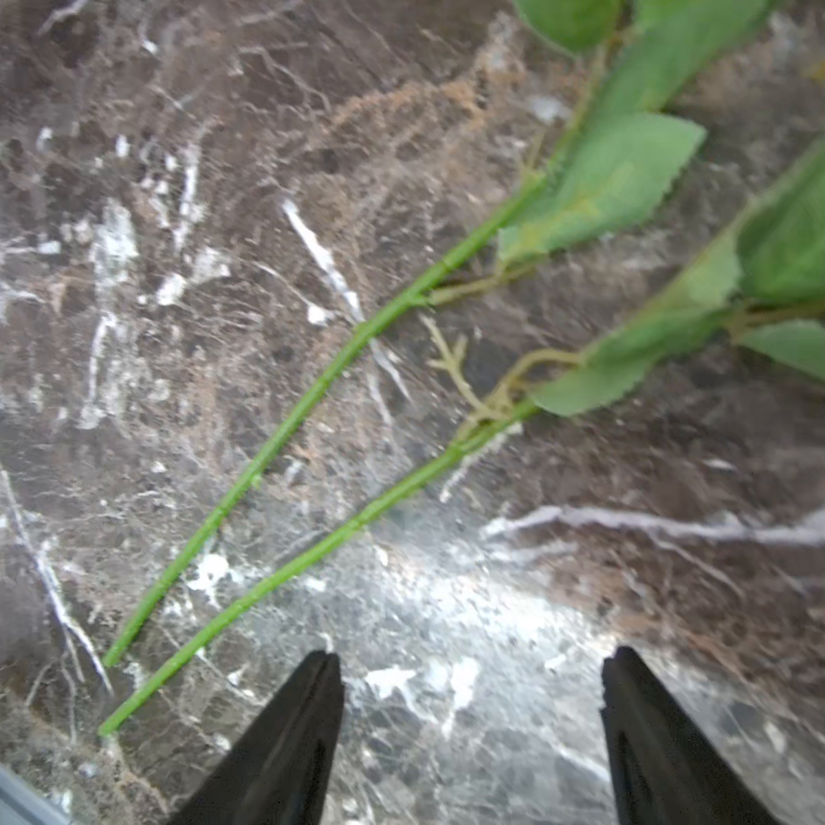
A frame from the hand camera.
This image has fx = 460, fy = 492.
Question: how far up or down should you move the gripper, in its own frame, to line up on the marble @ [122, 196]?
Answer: Up 3.0 inches

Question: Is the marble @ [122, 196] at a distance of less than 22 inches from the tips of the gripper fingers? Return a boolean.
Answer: True

